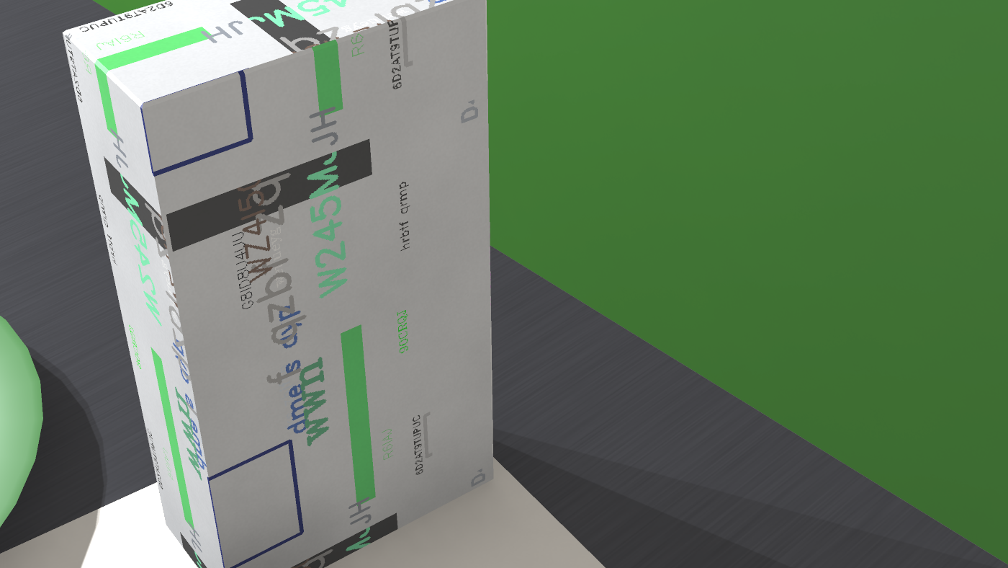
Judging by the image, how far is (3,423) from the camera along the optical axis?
46.8 cm

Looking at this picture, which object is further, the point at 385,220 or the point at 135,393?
the point at 135,393

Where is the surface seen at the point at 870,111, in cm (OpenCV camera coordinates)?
(13.4, -6.3, 53.8)

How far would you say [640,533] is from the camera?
0.448 meters

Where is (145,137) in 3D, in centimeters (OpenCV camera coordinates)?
(-7.9, -3.2, 32.5)

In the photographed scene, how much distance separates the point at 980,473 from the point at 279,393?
31.2 centimetres

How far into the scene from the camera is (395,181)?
376 millimetres

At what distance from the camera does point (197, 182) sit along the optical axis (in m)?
0.339

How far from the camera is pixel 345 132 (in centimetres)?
35.8

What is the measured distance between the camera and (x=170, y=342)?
37.1 cm

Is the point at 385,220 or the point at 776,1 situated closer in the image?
the point at 385,220

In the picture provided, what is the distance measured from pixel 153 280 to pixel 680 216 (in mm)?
323

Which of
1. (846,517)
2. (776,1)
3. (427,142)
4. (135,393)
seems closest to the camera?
(427,142)

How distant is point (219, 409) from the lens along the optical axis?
378mm

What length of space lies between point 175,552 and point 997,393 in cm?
30.7

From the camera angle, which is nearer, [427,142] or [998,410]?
[427,142]

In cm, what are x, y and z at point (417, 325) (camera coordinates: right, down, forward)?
(-2.4, 1.2, 40.8)

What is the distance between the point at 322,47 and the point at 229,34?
23 millimetres

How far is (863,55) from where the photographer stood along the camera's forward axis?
529mm

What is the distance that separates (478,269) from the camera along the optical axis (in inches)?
16.21

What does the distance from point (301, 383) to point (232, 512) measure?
42 mm

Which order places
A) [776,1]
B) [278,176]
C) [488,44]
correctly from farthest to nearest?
[488,44]
[776,1]
[278,176]

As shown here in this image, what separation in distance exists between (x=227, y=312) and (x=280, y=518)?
0.077m
